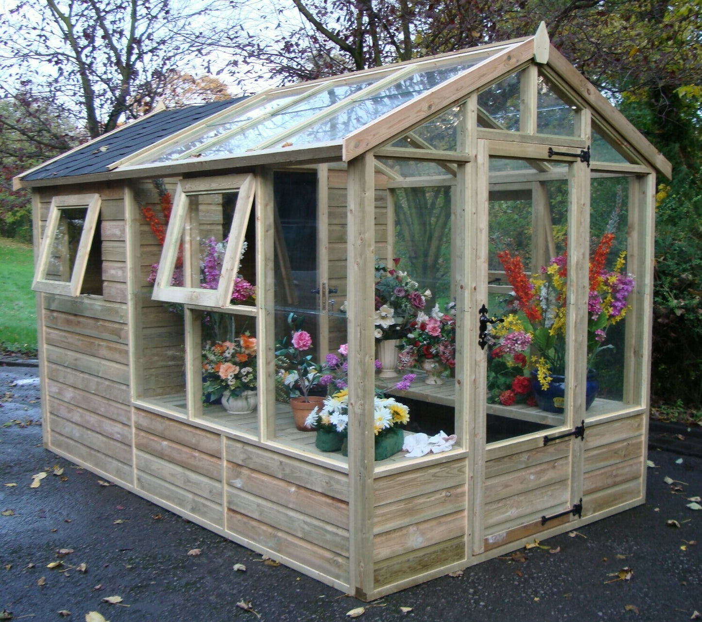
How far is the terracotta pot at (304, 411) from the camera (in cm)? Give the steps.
Endpoints: (307, 396), (307, 431)
Actual span ≈ 20.0 cm
Apparent span = 431 - 396 = 35 px
Focal length ≈ 800 px
Distance from the camera = focal length * actual span / apparent span = 800 * 20.0 / 35 = 457.1 cm
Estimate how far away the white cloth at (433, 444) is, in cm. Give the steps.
Endpoints: (402, 446), (455, 441)
Actual span ≈ 28.2 cm
Apparent span = sqrt((455 - 402)^2 + (446 - 441)^2) = 53 px
Distance from the camera = focal length * actual span / apparent span = 800 * 28.2 / 53 = 425.7 cm
